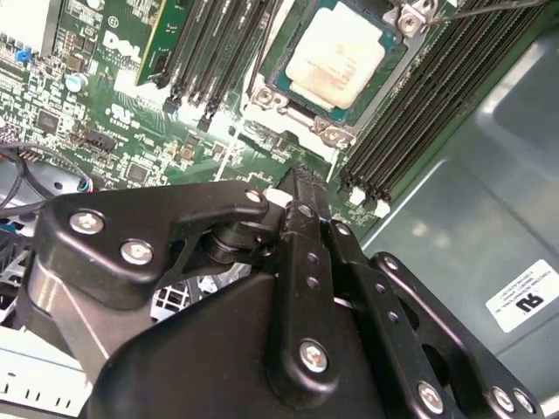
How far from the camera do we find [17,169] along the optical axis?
22.9 centimetres

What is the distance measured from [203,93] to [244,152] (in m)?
0.043

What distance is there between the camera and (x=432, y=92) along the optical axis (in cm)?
19.7

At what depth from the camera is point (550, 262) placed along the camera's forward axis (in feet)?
0.442

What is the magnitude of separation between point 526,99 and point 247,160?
0.159 metres

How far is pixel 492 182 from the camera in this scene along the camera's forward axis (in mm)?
176

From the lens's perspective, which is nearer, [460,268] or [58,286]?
[58,286]

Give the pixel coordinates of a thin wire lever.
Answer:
(471, 11)

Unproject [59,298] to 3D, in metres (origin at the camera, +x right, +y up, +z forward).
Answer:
(-0.042, -0.018, 0.067)

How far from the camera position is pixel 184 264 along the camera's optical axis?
0.100m

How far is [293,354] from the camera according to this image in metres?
0.060

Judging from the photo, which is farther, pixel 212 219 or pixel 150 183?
pixel 150 183

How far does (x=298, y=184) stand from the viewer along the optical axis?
0.150 meters

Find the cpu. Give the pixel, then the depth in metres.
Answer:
[336,58], 0.183 metres

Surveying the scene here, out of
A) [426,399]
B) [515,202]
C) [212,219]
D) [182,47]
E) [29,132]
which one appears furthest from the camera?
[29,132]

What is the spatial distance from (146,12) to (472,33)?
0.565ft

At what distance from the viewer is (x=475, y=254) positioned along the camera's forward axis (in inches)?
6.58

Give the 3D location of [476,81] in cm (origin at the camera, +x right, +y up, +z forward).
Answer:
(11.4, 7.3, 19.7)

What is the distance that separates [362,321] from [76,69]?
0.196 m
